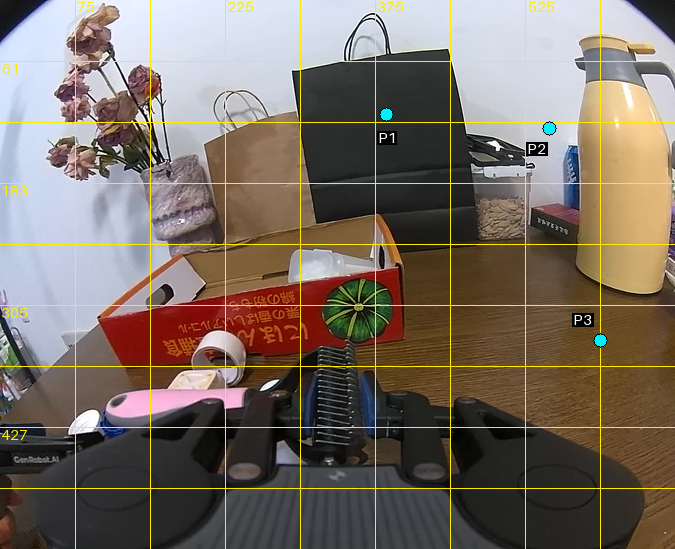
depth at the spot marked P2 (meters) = 0.449
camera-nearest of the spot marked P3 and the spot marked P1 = spot marked P3
